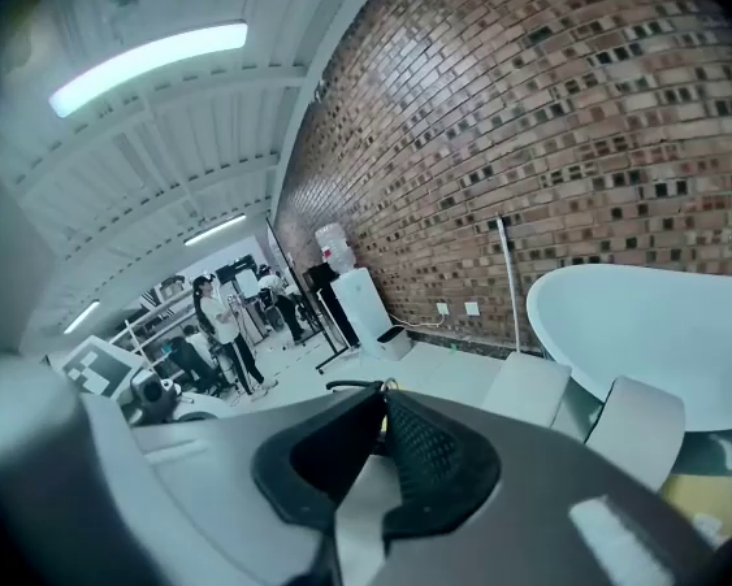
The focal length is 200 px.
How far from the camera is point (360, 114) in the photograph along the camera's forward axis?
3.448ft

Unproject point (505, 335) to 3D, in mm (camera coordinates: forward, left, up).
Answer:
(1013, -842, -264)

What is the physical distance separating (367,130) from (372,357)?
6.215 ft

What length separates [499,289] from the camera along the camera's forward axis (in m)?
0.918

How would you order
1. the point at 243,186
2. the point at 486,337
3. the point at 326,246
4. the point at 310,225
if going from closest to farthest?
the point at 486,337 < the point at 326,246 < the point at 310,225 < the point at 243,186

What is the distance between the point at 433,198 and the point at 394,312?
1200 millimetres

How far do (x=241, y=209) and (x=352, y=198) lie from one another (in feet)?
11.303

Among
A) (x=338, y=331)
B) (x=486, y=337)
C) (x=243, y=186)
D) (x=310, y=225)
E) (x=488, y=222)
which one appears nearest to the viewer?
(x=488, y=222)

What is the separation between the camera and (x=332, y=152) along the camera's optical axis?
1.480 metres

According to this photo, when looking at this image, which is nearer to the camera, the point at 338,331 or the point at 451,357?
the point at 451,357

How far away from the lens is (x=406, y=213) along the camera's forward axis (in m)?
1.207

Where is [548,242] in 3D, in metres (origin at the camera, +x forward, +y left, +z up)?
(0.620, -0.765, 0.219)

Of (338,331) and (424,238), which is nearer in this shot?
(424,238)

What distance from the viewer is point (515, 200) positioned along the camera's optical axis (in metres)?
0.658

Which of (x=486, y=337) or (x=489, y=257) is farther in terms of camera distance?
(x=486, y=337)

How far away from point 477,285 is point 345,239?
1152 mm

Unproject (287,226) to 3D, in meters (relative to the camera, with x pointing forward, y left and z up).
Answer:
(3.560, 1.501, 1.260)

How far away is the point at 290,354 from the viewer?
9.472 feet

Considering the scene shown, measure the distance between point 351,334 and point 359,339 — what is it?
0.125 metres

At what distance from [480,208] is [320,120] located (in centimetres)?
156.0

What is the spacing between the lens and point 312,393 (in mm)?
1735

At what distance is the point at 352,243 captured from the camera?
1956 millimetres

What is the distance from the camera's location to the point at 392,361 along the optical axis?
1689 mm
